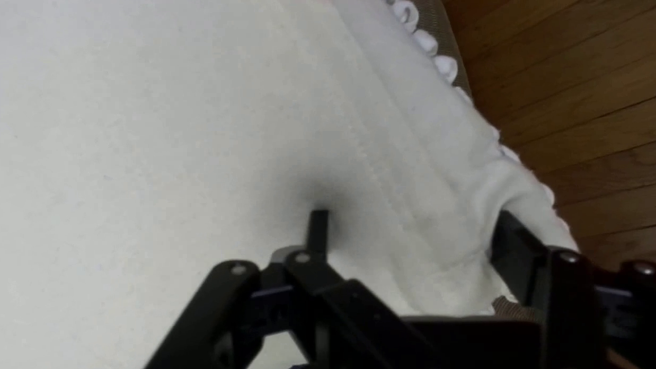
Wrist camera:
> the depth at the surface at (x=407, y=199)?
It's 0.147 m away.
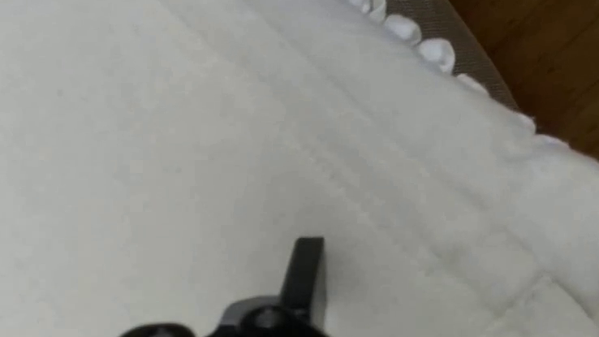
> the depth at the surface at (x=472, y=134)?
It's 0.171 m away.
